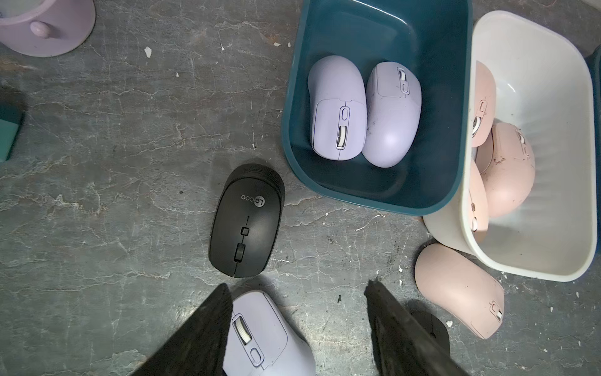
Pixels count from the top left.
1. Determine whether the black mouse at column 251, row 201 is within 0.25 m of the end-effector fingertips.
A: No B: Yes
B
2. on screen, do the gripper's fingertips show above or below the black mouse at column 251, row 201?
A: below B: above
A
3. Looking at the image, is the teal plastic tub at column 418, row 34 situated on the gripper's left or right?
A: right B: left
A
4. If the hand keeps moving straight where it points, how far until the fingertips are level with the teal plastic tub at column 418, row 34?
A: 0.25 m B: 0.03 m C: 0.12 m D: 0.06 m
A
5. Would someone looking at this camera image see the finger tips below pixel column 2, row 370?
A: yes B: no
B
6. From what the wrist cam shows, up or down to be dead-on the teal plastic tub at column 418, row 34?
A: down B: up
B
